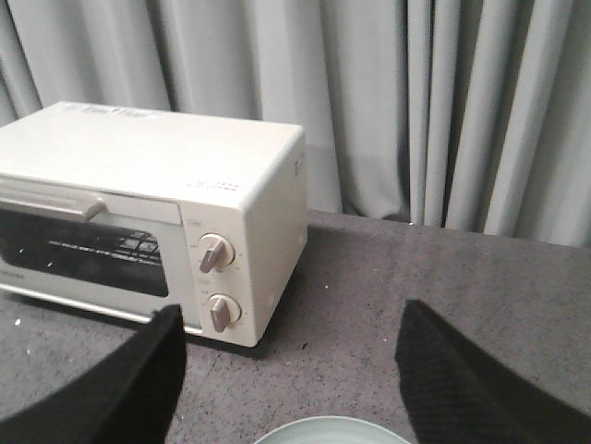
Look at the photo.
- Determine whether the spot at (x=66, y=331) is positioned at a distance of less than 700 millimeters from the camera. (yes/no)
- Yes.
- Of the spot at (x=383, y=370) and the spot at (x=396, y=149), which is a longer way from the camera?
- The spot at (x=396, y=149).
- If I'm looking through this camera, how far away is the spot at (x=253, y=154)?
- 494 millimeters.
